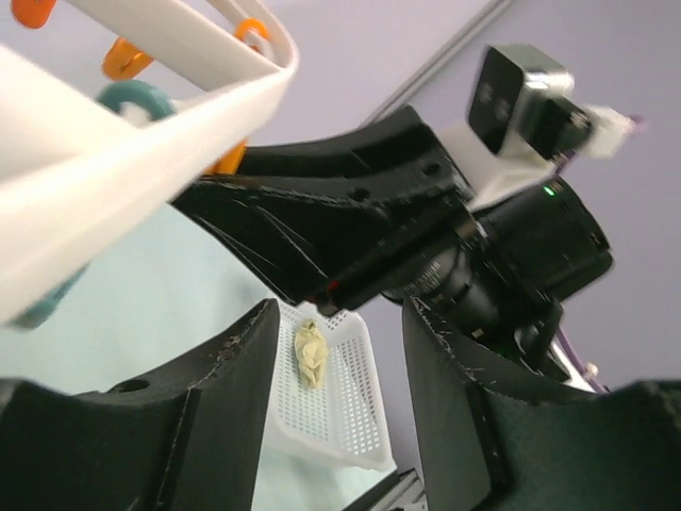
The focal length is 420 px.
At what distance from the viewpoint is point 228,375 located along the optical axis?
3.36 inches

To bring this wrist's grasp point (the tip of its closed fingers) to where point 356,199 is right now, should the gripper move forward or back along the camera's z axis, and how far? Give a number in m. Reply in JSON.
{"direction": "forward", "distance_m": 0.032}

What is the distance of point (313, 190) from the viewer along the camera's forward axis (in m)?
0.181

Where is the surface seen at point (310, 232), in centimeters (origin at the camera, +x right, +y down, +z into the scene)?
(-1.5, -1.2, 18.8)

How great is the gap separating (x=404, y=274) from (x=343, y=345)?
70.2 cm

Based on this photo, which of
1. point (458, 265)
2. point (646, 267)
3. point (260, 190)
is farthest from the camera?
point (646, 267)

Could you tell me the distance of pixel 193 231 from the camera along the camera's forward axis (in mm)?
814

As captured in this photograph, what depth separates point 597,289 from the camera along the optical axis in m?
0.738

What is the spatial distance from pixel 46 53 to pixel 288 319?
1.890ft

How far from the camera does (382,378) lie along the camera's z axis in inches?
36.72

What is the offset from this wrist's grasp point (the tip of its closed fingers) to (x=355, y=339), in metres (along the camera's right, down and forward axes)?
(0.027, 0.151, 0.728)

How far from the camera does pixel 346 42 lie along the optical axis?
75.7 centimetres

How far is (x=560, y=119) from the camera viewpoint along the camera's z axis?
0.616 ft

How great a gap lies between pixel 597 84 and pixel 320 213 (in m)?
0.810

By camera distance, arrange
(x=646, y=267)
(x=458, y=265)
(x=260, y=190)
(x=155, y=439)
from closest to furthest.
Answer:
(x=155, y=439) < (x=260, y=190) < (x=458, y=265) < (x=646, y=267)

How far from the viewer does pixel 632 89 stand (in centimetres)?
73.3

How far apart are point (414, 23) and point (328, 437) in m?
0.793

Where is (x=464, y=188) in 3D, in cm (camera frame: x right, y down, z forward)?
(5.4, -3.1, 18.5)

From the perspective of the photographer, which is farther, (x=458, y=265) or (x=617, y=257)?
(x=617, y=257)

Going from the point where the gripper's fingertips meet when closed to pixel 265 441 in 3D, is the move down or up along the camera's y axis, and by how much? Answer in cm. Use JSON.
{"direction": "down", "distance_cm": 25.4}

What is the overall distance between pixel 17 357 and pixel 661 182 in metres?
0.963

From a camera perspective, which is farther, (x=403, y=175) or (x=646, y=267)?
(x=646, y=267)

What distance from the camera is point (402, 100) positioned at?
965 mm

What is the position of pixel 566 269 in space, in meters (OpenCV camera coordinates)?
(0.132, 0.006, 0.245)

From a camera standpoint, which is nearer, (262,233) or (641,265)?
(262,233)

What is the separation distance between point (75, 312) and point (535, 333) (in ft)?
1.776

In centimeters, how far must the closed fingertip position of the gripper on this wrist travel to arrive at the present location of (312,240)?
5.0
